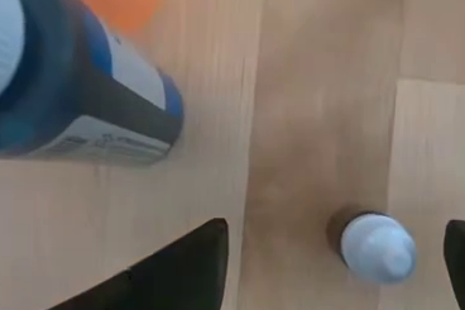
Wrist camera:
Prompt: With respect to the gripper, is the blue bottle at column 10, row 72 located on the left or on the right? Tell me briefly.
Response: Hmm, left.

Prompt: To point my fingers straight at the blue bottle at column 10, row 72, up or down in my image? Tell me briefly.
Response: Up, in the camera frame.

